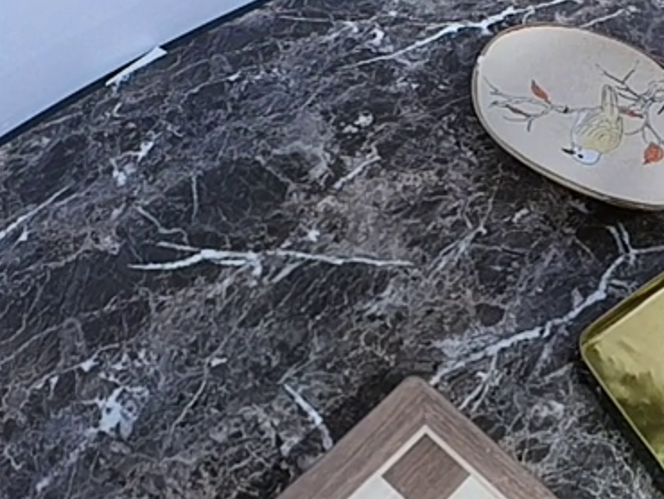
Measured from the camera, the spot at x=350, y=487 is 0.27 metres away.
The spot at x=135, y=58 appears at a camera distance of 0.50 metres.
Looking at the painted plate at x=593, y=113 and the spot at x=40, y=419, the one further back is the painted plate at x=593, y=113.
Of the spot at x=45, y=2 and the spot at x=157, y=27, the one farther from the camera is the spot at x=157, y=27.
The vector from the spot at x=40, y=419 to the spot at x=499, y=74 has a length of 0.40 metres.
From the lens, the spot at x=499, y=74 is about 0.45 metres away.
